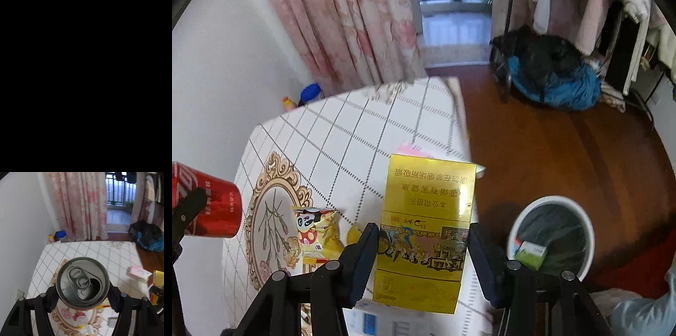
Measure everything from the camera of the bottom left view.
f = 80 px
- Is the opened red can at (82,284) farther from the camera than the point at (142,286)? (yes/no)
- No
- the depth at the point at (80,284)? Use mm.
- ~79 mm
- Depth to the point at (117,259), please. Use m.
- ~0.358 m
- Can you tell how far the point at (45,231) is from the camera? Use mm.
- ~932 mm
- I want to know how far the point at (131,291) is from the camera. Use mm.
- ~250 mm
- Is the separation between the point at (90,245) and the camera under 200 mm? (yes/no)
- No
